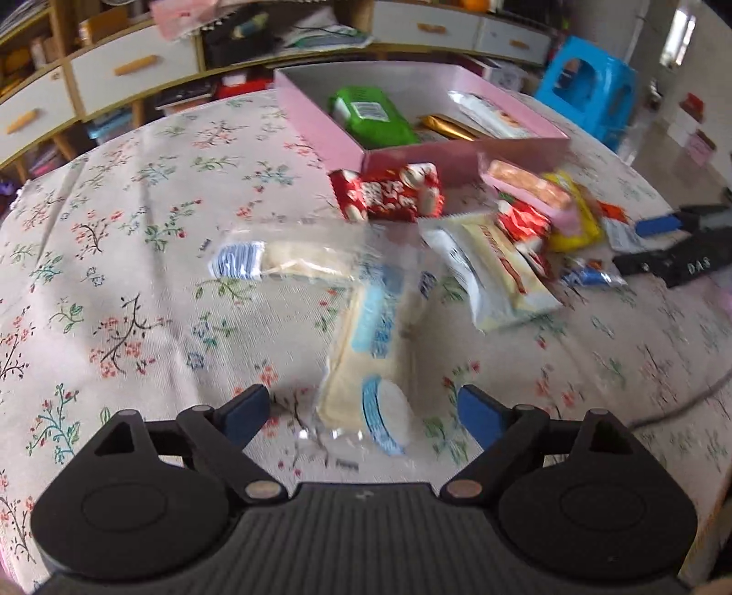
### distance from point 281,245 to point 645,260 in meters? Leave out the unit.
0.270

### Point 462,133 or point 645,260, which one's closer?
point 645,260

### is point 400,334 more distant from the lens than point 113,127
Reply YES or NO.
NO.

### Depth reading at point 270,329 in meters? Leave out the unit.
0.172

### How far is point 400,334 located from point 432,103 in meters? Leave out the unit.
0.335

